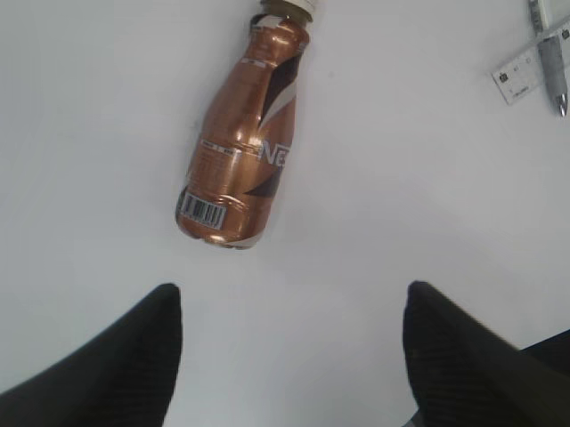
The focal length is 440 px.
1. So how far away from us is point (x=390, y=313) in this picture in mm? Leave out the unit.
334
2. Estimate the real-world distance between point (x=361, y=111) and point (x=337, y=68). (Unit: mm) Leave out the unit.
33
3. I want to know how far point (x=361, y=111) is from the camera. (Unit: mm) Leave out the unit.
305
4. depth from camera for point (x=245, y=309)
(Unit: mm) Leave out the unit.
327
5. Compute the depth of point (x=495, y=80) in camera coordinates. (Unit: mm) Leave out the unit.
301
